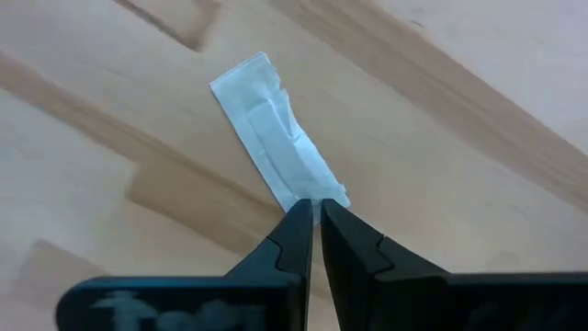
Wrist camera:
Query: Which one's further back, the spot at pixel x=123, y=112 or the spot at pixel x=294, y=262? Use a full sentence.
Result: Comparing how far the spot at pixel x=123, y=112 and the spot at pixel x=294, y=262 are from the camera, the farther is the spot at pixel x=123, y=112.
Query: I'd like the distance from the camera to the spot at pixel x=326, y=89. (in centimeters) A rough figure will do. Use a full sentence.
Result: Judging by eye, the spot at pixel x=326, y=89 is 9 centimetres from the camera.
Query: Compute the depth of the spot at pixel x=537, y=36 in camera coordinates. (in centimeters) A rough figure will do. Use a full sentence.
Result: Looking through the camera, the spot at pixel x=537, y=36 is about 9 centimetres away.
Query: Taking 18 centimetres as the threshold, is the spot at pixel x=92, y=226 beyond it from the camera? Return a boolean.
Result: False
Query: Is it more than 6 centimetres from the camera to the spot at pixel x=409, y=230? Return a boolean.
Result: True
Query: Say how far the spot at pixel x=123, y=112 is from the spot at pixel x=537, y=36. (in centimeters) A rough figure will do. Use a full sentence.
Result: The spot at pixel x=123, y=112 and the spot at pixel x=537, y=36 are 13 centimetres apart.
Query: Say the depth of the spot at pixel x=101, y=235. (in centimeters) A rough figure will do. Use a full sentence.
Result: From the viewpoint of this photo, the spot at pixel x=101, y=235 is 10 centimetres away.
